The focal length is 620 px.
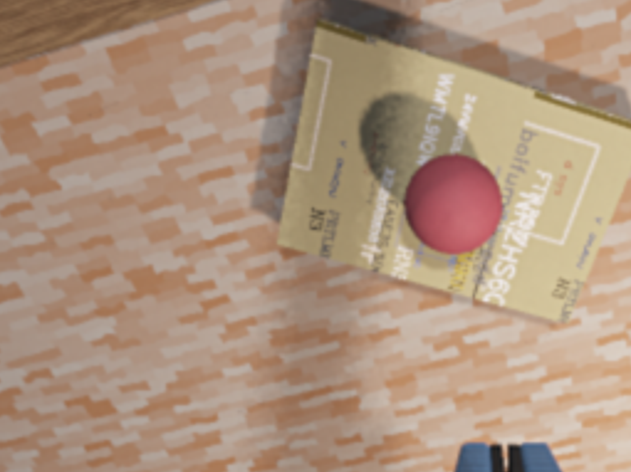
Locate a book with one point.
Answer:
(426, 114)

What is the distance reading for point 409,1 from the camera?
44.4 centimetres

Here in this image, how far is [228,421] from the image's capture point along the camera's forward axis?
0.59 meters

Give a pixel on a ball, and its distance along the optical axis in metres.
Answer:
(454, 203), 0.380 metres

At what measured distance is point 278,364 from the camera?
55.7cm

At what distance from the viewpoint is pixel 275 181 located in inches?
19.91
